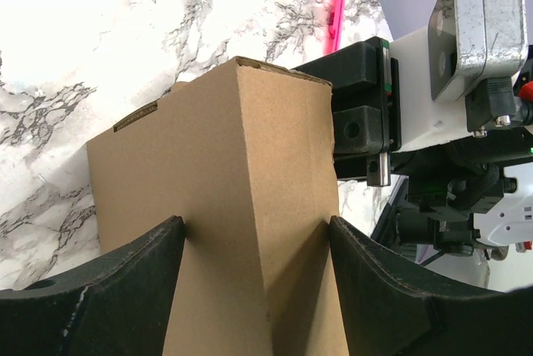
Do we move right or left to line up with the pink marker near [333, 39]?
right
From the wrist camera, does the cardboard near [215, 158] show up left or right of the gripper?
left
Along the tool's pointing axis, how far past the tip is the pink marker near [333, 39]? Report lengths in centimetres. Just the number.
38.8
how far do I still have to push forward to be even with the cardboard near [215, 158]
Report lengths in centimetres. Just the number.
0.6
